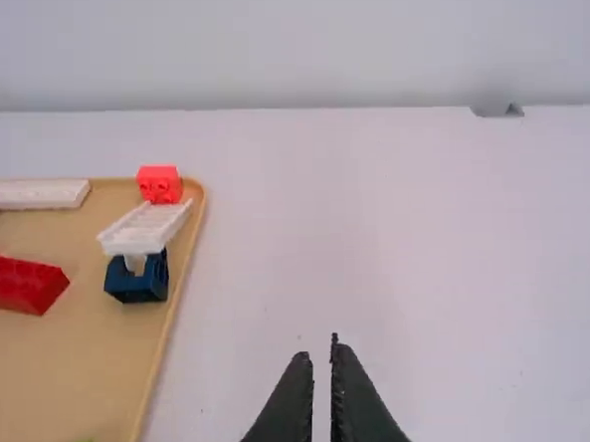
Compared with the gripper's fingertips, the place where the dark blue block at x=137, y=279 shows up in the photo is higher.
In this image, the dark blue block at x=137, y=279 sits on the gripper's left.
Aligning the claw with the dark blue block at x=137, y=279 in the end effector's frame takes 125 mm to the left and 75 mm down.
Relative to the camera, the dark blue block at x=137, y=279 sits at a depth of 263 mm.
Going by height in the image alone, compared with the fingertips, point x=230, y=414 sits lower.
